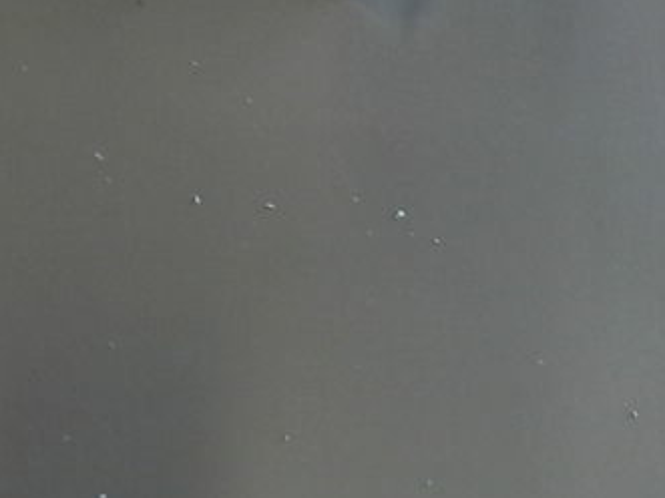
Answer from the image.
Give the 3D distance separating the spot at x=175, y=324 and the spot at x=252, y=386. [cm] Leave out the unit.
4.0
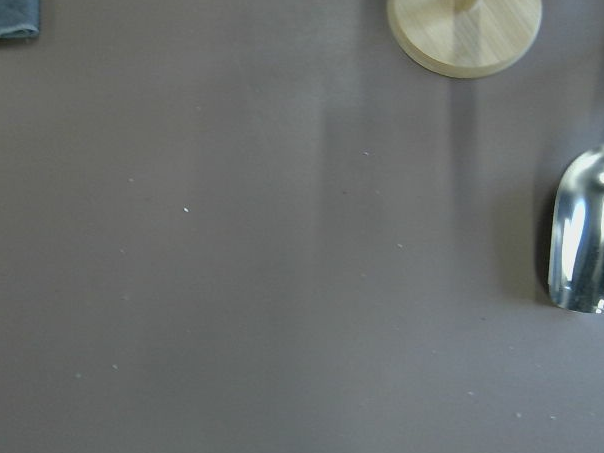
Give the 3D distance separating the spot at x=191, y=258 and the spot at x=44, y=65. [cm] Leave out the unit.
25.3
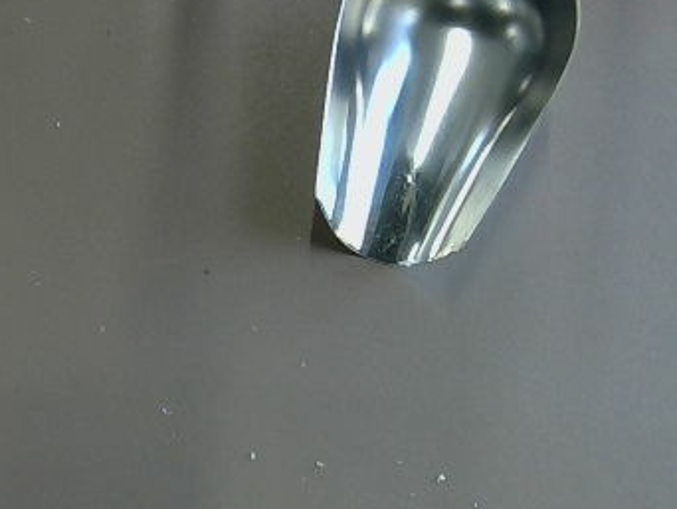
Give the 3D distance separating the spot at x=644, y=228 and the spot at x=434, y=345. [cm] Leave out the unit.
10.8
